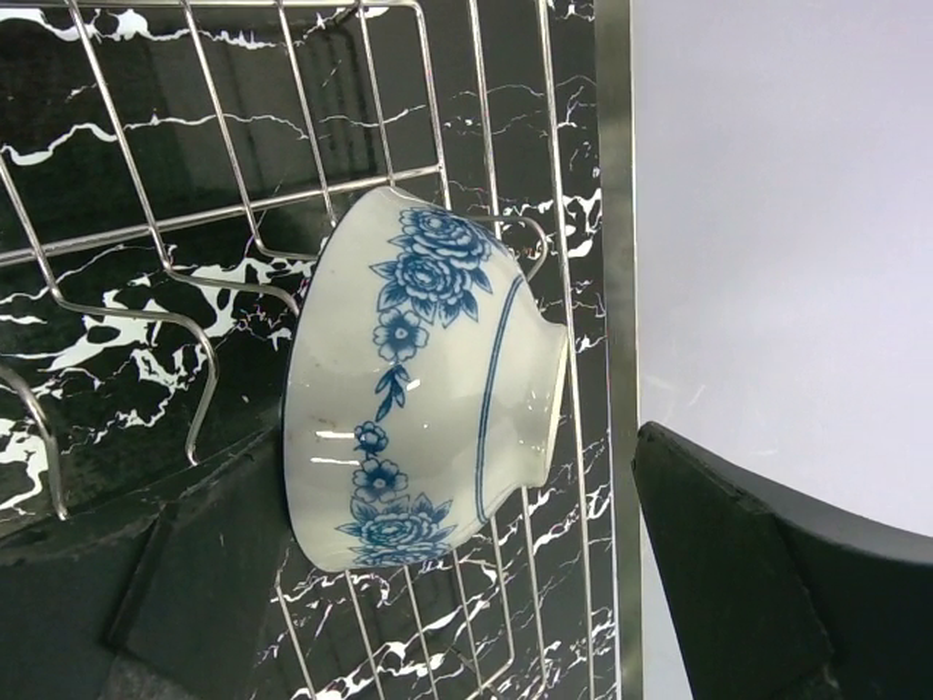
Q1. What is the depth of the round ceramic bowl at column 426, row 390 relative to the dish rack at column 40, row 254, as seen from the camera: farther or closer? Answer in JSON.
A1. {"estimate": "closer"}

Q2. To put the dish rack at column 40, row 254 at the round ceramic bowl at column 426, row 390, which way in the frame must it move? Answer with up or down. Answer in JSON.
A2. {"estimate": "down"}

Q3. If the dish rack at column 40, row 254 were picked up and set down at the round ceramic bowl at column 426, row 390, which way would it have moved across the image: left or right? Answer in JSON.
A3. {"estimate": "right"}

